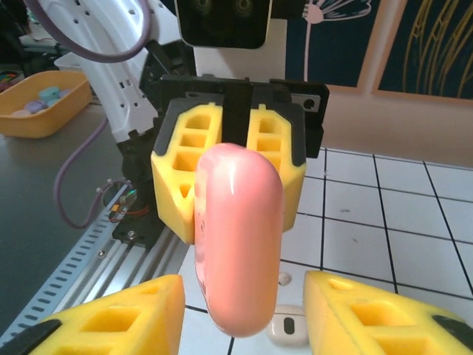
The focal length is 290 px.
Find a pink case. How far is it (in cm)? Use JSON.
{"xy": [239, 212], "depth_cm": 7.2}
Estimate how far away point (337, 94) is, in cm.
63.9
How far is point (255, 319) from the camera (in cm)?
7.6
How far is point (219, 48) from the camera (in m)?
0.144
